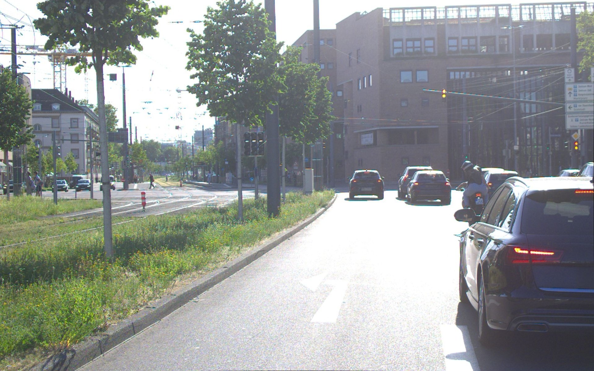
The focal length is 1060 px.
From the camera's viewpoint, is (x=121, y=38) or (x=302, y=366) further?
(x=121, y=38)

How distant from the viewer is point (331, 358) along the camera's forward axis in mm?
8721

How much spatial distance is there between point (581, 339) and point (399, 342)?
2.22 metres

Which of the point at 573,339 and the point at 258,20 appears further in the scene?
the point at 258,20

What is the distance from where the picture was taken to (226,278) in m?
13.8

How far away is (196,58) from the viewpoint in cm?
2582

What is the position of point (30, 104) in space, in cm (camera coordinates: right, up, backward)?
(-1209, 350, -4837)

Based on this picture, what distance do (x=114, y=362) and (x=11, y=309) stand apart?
77.3 inches

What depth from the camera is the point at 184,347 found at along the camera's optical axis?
30.1 feet

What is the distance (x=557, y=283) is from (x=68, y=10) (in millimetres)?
7759

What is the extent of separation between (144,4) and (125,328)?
18.9ft

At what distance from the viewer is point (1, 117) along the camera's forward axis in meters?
47.7

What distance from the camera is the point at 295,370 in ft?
26.5

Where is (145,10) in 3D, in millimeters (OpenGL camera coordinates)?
(-1969, 2242, -13975)

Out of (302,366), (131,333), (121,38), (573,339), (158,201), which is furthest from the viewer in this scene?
(158,201)

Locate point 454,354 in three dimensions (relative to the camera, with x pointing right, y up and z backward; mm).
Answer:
(1332, -1439, -8867)

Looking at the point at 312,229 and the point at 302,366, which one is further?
the point at 312,229

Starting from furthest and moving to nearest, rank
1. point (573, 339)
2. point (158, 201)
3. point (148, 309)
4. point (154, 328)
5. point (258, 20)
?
1. point (158, 201)
2. point (258, 20)
3. point (148, 309)
4. point (154, 328)
5. point (573, 339)

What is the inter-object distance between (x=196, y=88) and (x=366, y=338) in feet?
52.7

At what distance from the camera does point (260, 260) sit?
16805 millimetres

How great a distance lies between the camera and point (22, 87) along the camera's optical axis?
4827cm

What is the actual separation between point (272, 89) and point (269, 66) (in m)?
0.61

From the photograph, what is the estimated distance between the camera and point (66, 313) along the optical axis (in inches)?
387
